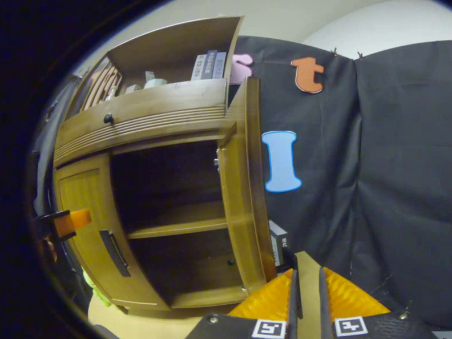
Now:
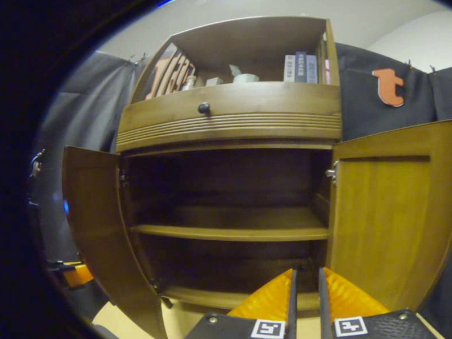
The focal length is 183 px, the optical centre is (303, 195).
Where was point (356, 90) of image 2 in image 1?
[273, 81]
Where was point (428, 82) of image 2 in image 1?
[353, 67]
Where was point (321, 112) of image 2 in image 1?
[205, 106]
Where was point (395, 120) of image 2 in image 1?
[313, 105]
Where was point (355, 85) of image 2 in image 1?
[272, 76]
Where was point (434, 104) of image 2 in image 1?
[357, 87]
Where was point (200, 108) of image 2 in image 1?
[106, 118]
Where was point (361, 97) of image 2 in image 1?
[278, 87]
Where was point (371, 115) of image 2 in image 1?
[288, 103]
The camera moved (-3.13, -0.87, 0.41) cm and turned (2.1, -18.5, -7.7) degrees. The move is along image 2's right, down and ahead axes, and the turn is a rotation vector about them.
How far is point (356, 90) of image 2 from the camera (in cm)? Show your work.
In image 1: (273, 81)
Lens distortion: too large to triangulate
Estimated depth ≈ 26.2 cm
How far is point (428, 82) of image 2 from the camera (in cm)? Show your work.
In image 1: (353, 67)
Lens distortion: too large to triangulate
Estimated depth ≈ 28.1 cm
